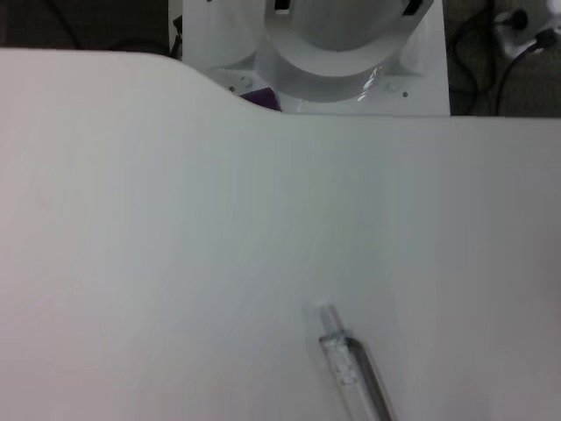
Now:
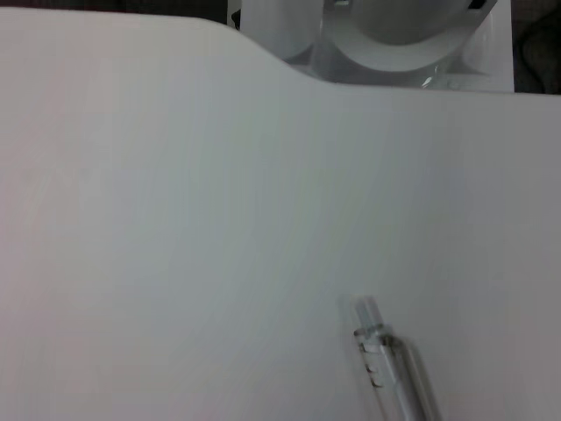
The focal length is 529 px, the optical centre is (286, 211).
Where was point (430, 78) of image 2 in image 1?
[371, 80]
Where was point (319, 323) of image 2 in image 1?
[285, 331]
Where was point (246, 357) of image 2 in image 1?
[219, 368]
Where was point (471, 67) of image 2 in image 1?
[408, 69]
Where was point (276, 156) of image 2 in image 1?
[236, 178]
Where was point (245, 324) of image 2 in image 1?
[216, 337]
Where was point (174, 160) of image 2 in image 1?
[139, 186]
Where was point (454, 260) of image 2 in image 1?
[403, 266]
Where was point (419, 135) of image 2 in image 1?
[366, 153]
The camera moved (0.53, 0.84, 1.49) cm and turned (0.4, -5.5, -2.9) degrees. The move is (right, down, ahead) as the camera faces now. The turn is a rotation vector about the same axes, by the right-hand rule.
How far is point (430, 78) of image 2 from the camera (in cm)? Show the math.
In image 1: (371, 80)
Lens distortion: small
Corrected for the turn = (371, 80) rotated by (-0.4, 5.5, 2.9) degrees = (430, 87)
Disparity in y = 87 − 78 = 9 px, too small to triangulate
Depth by eye ≈ 71.8 cm
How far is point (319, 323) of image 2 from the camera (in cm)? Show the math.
In image 1: (285, 331)
Lens distortion: small
Corrected for the turn = (285, 331) rotated by (-0.4, 5.5, 2.9) degrees = (330, 336)
Disparity in y = 336 − 323 = 13 px
Pixels from centre = 336 − 211 = 125 px
Depth = (focal length × move down − pixels from centre × move ahead) ÷ disparity = (529 × 0.84 − 125 × 1.49) ÷ 13 = (444.36 − 186.25) ÷ 13 = 258.11 ÷ 13 = 19.9 cm
